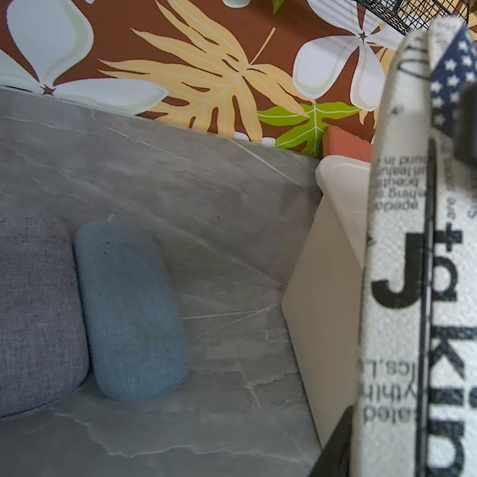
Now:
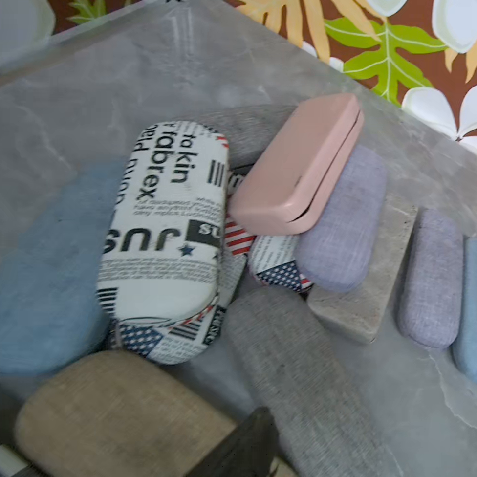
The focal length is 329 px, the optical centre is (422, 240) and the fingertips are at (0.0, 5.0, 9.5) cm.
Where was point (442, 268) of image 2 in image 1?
[17, 289]
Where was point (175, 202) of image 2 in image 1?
out of view
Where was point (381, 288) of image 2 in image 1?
out of view
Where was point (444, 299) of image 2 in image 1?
[33, 332]
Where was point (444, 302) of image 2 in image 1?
[35, 336]
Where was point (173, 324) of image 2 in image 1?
out of view
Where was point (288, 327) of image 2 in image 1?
out of view
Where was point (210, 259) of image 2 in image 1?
out of view
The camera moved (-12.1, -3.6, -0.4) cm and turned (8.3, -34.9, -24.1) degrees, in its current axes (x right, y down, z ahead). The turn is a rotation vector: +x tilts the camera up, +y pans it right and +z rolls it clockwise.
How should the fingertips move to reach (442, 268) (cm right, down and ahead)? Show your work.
In image 1: (17, 289)
Lens distortion: small
With the camera's turn undone = (17, 289) rotated by (-8.3, 34.9, 24.1) degrees = (325, 234)
Parallax in x = 325 - 442 = -117 px
Pixels from centre = 325 - 422 = -97 px
Depth = (focal length * move right - pixels from centre * move ahead) / parallax = (329 * (-12.1) - (-97) * (-0.4)) / (-117) = (-3980.9 - 38.8) / (-117) = -4019.7 / (-117) = 34.4 cm
Right of the camera: about 2.1 cm
Down from the camera: about 2.7 cm
Offset = (right, down, depth) - fingertips = (2.1, 2.7, 34.4) - (0.0, 5.0, 9.5) = (2.1, -2.3, 24.9) cm
Between the fingers? no
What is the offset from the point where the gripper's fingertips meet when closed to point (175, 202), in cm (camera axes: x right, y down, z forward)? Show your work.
In image 1: out of view, so can't triangulate
Depth by eye: about 22.2 cm
Right of the camera = (x - centre x) * depth / focal length = (175 - 422) * 22.2 / 329 = -16.7 cm
Down from the camera = (y - centre y) * depth / focal length = (202 - 240) * 22.2 / 329 = -2.6 cm
Offset = (right, down, depth) - fingertips = (-16.7, -2.6, 22.2) - (0.0, 5.0, 9.5) = (-16.7, -7.6, 12.7) cm
Between the fingers? no
